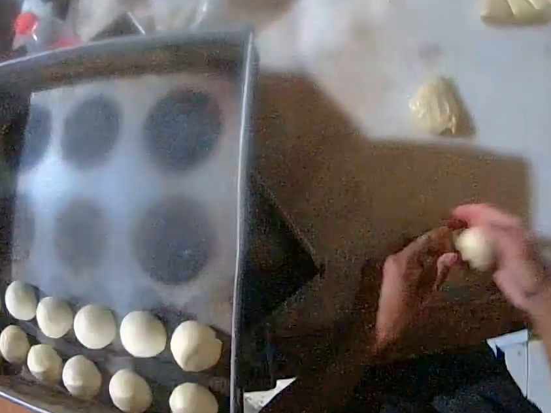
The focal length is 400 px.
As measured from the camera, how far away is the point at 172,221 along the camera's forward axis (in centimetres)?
39.9

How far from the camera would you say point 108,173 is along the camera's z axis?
0.422m

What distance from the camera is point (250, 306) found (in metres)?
0.439

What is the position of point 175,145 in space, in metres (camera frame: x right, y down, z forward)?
(-0.106, -0.063, 0.411)

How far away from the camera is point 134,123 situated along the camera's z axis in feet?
1.378

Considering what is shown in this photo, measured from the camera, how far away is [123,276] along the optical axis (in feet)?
1.314

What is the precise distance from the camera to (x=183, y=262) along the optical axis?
0.390m

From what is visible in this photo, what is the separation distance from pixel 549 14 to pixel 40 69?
2.552ft

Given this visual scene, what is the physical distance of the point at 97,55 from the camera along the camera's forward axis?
436mm

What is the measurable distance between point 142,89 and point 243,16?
25.2cm

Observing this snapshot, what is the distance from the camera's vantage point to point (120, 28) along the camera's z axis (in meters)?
0.608

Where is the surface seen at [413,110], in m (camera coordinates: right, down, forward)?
(0.187, -0.132, 0.516)

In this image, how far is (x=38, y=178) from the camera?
0.437 metres

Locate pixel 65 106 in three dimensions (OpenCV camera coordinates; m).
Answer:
(-0.264, -0.121, 0.439)
